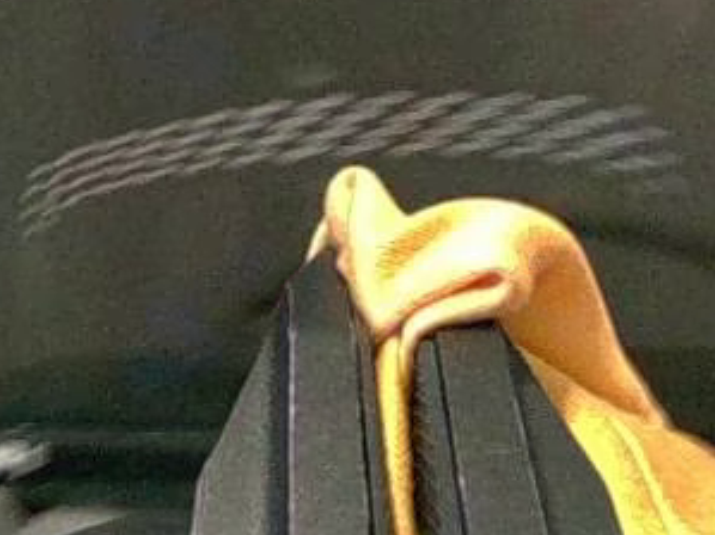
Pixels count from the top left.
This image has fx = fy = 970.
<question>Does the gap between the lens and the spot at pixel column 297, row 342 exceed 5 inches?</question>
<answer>nope</answer>
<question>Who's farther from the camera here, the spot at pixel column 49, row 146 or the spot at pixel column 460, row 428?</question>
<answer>the spot at pixel column 49, row 146</answer>
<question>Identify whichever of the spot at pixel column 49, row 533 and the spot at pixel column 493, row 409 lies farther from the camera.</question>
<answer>the spot at pixel column 49, row 533</answer>
